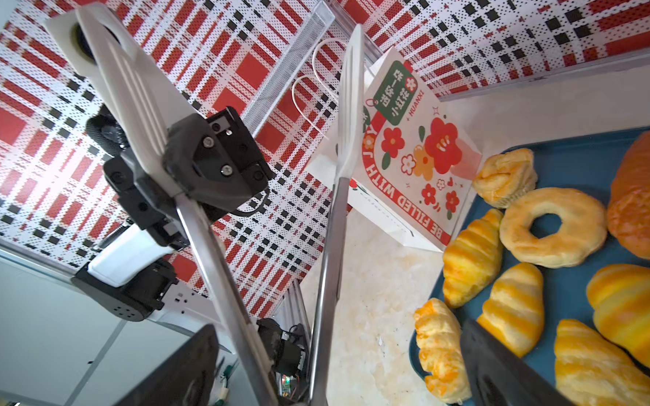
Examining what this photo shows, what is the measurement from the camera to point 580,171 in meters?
0.312

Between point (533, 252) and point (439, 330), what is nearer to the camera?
point (533, 252)

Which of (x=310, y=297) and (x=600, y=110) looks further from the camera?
(x=310, y=297)

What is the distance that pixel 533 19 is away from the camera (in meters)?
0.426

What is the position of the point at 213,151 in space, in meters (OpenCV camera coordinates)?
(-0.076, -0.033, 0.172)

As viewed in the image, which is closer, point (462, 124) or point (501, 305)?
point (501, 305)

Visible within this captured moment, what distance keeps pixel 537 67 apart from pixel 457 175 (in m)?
0.300

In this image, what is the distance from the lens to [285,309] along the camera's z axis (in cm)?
83.1

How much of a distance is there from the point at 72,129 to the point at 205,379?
2.825 ft

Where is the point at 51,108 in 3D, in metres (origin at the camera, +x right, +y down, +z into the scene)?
(-0.674, -0.219, 0.638)

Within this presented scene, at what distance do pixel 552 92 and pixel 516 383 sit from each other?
556 mm

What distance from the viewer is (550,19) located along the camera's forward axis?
0.408 meters

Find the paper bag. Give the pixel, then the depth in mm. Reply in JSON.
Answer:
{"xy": [418, 148], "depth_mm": 409}

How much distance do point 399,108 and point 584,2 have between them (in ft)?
1.060

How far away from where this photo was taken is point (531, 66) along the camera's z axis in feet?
1.641

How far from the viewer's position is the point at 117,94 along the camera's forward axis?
5.42 inches

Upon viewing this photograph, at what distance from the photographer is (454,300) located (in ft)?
1.122

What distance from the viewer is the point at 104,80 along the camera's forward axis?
0.153 m
